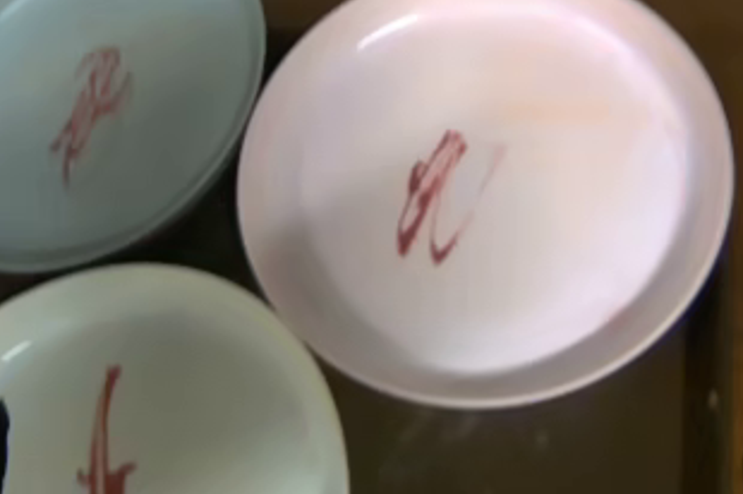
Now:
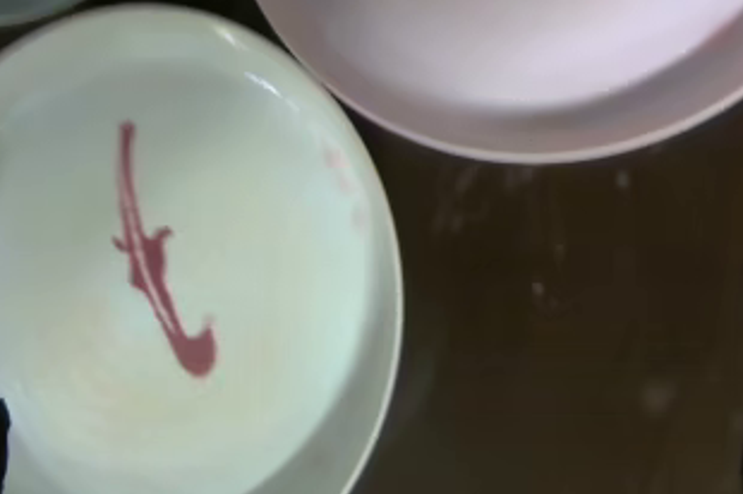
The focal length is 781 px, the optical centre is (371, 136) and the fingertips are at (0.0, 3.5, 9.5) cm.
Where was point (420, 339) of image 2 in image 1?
out of view
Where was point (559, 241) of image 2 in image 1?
[488, 490]
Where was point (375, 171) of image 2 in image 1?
[335, 414]
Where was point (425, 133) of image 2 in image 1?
[382, 380]
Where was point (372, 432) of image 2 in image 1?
out of view
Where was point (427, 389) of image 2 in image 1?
out of view
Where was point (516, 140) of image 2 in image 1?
[456, 390]
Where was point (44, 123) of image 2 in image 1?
[40, 359]
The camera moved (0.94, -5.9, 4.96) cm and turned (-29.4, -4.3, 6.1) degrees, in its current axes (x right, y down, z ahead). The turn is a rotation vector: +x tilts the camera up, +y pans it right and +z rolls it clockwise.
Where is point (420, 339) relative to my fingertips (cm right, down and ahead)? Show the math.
Same point in image 1: out of view, so can't triangulate
Depth by eye ≈ 24.2 cm
Right of the camera = (x − centre x) × depth ÷ focal length = (420 − 371) × 24.2 ÷ 781 = 1.5 cm
Down from the camera = (y − centre y) × depth ÷ focal length = (339 − 136) × 24.2 ÷ 781 = 6.3 cm
From the fingertips = (right, down, depth) − fingertips = (1.5, 6.3, 24.2) − (0.0, 3.5, 9.5) = (1.5, 2.8, 14.7) cm
If I closed now, would that point be between the fingertips? no
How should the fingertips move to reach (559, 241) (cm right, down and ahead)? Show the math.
Same point in image 1: (488, 490)
Lens distortion: small
Corrected for the turn = (488, 490) rotated by (29.4, 4.3, -6.1) degrees = (551, 54)
Parallax in y = 54 − 241 = -187 px
Pixels from centre = 54 − 136 = -82 px
Depth = (focal length × move down − pixels from centre × move ahead) ÷ parallax = (781 × (-5.9) − (-82) × 4.96) ÷ (-187) = (-4607.9 − (-406.72)) ÷ (-187) = -4201.18 ÷ (-187) = 22.5 cm
Right of the camera = (x − centre x) × depth ÷ focal length = (559 − 371) × 22.5 ÷ 781 = 5.4 cm
Down from the camera = (y − centre y) × depth ÷ focal length = (241 − 136) × 22.5 ÷ 781 = 3.0 cm
From the fingertips = (right, down, depth) − fingertips = (5.4, 3.0, 22.5) − (0.0, 3.5, 9.5) = (5.4, -0.5, 13.0) cm
If I closed now, would that point be between the fingertips? no
